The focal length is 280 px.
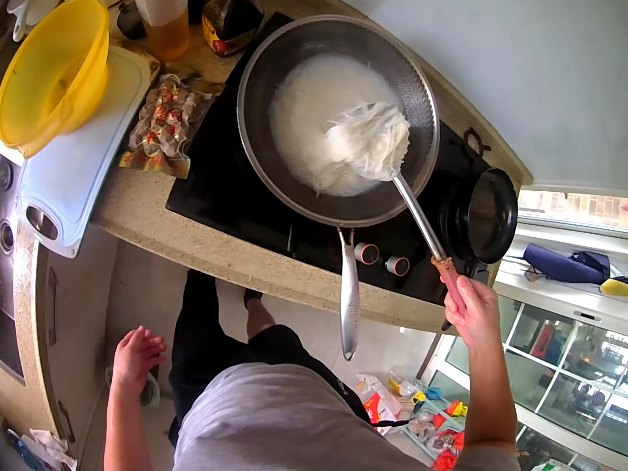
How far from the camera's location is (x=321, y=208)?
0.46m

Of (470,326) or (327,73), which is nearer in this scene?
(470,326)

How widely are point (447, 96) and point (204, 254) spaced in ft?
2.15

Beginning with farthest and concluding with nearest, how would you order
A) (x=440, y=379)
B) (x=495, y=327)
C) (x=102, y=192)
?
(x=440, y=379) → (x=102, y=192) → (x=495, y=327)

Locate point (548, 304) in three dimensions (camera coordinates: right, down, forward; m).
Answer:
(1.404, 0.443, 1.175)

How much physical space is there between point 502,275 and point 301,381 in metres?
1.53

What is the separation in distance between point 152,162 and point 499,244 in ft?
2.66

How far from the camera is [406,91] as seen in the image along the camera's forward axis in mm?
426

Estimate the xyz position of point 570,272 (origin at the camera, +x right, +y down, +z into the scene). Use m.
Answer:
(1.391, 0.226, 1.003)

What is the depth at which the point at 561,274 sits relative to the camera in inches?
41.16

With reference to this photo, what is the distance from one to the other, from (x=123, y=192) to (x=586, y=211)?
195.7cm

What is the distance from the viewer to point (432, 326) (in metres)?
0.67

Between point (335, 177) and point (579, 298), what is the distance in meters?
1.55

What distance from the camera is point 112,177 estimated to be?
1.237 ft

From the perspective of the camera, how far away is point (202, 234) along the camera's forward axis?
1.491ft

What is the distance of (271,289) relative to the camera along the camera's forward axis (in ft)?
1.66

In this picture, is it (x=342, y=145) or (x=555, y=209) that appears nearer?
(x=342, y=145)

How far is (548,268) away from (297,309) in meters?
1.40

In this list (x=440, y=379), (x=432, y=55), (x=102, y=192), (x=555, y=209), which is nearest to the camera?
(x=102, y=192)

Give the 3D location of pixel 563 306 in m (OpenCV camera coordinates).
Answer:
(1.431, 0.443, 1.063)

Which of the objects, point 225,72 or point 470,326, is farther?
point 225,72

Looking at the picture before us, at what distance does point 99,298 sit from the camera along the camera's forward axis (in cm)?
89.5

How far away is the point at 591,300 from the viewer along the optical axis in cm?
87.2
